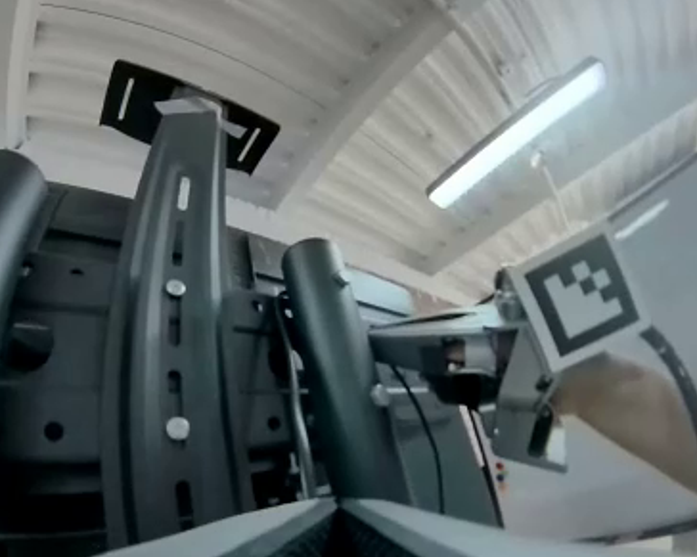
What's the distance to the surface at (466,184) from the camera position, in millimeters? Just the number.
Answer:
1584
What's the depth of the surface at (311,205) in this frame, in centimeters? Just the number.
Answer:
202.2
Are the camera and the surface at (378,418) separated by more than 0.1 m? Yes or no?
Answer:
yes
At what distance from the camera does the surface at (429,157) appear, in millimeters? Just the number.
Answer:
1949
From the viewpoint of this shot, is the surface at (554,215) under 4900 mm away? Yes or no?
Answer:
yes
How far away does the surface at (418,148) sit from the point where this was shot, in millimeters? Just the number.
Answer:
1860
